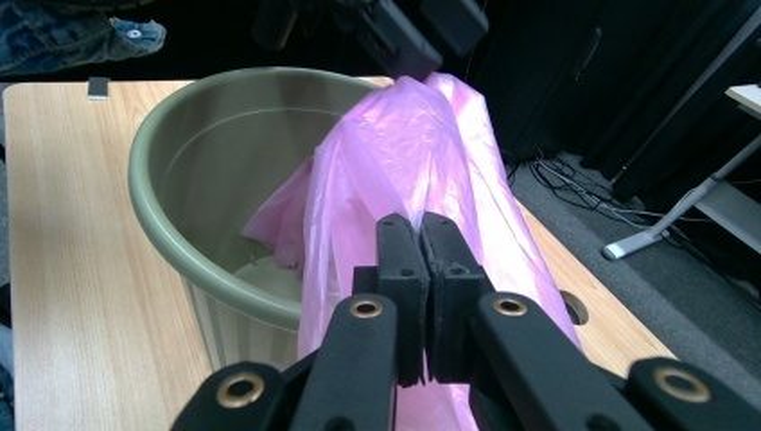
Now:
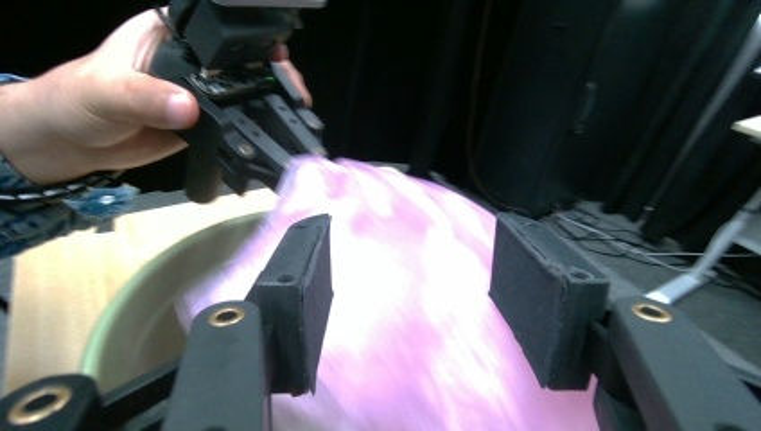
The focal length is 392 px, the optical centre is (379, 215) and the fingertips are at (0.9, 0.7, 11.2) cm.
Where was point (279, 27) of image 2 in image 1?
out of view
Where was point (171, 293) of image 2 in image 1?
[192, 131]
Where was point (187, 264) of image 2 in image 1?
[210, 104]
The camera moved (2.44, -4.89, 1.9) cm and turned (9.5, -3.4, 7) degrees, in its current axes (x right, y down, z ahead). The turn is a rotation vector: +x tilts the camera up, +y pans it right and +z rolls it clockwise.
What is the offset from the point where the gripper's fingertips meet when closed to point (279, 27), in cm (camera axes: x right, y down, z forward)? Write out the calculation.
Same point in image 1: out of view, so can't triangulate
Estimated depth ≈ 20.6 cm
Right of the camera = (x − centre x) × depth / focal length = (279 − 379) × 20.6 / 392 = -5.3 cm
Down from the camera = (y − centre y) × depth / focal length = (27 − 215) × 20.6 / 392 = -9.9 cm
Offset = (right, down, depth) − fingertips = (-5.3, -9.9, 20.6) − (0.9, 0.7, 11.2) = (-6.2, -10.6, 9.4) cm
Would closing now pinch that exact spot? no
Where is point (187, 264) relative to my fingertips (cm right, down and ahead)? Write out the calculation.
Same point in image 1: (210, 104)
Lens distortion: small
With the camera's turn undone = (210, 104) rotated by (-9.5, 3.4, -7) degrees = (233, 192)
Shift in y = 192 − 264 = -72 px
Pixels from centre = 192 − 215 = -23 px
Depth = (focal length × move down − pixels from centre × move ahead) / shift = (392 × (-4.89) − (-23) × 1.9) / (-72) = (-1916.88 − (-43.7)) / (-72) = -1873.18 / (-72) = 26.0 cm
Right of the camera = (x − centre x) × depth / focal length = (187 − 379) × 26.0 / 392 = -12.7 cm
Down from the camera = (y − centre y) × depth / focal length = (264 − 215) × 26.0 / 392 = 3.2 cm
Offset = (right, down, depth) − fingertips = (-12.7, 3.2, 26.0) − (0.9, 0.7, 11.2) = (-13.6, 2.5, 14.8) cm
Would closing now pinch that exact spot? no
